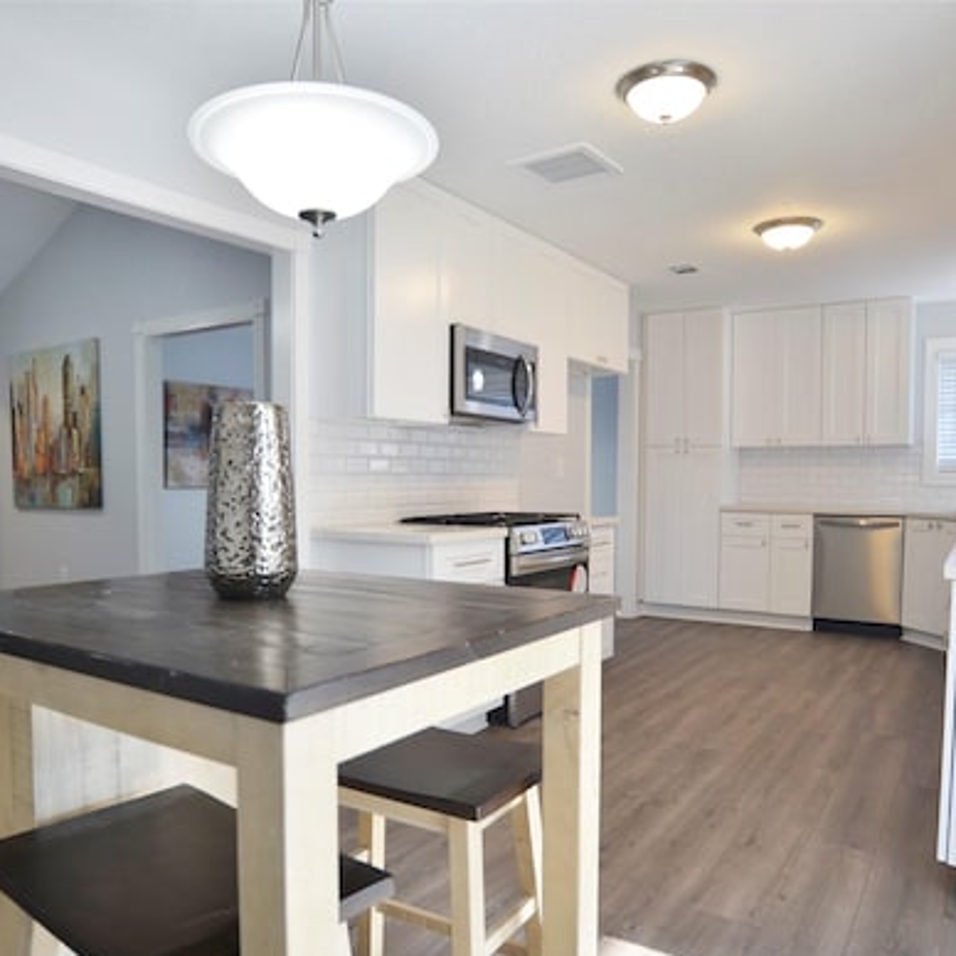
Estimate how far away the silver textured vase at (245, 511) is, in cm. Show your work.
Edges: (251, 398), (250, 599)
Actual span: about 33.5 cm
Apparent span = sqrt((251 - 250)^2 + (599 - 398)^2) = 201 px
Focal length: about 820 px
Depth = focal length * actual span / apparent span = 820 * 33.5 / 201 = 136.7 cm
